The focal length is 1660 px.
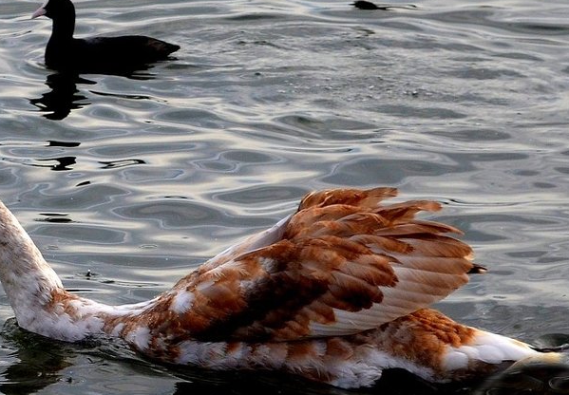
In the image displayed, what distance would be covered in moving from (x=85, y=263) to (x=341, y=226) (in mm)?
2141

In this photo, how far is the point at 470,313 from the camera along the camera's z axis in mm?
9358

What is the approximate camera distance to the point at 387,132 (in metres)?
12.2

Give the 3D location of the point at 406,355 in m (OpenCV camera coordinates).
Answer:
(0.61, 0.80, 8.44)

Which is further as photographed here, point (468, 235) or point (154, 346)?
point (468, 235)

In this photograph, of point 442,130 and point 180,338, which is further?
point 442,130

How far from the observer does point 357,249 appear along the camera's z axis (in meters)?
8.46

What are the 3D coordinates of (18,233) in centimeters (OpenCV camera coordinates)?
(-149, 20, 924)

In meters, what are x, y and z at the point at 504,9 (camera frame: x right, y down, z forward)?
(2.03, -1.74, 15.34)

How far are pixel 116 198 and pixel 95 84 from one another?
272cm

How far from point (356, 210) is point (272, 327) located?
0.75 m

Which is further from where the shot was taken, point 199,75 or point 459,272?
point 199,75

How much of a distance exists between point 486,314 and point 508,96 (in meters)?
4.01

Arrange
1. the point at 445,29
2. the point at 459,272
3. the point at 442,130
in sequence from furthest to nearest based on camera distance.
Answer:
1. the point at 445,29
2. the point at 442,130
3. the point at 459,272

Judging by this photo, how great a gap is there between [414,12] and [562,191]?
464 centimetres

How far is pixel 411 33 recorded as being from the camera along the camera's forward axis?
48.1 feet

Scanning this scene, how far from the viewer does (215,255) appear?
988 centimetres

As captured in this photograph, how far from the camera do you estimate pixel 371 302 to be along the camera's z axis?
327 inches

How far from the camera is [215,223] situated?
34.8 ft

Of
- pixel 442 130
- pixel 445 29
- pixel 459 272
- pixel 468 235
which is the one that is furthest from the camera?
pixel 445 29

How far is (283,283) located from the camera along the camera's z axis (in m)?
8.43

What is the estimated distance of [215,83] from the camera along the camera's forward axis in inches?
529

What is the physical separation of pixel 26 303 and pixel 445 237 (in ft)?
7.78
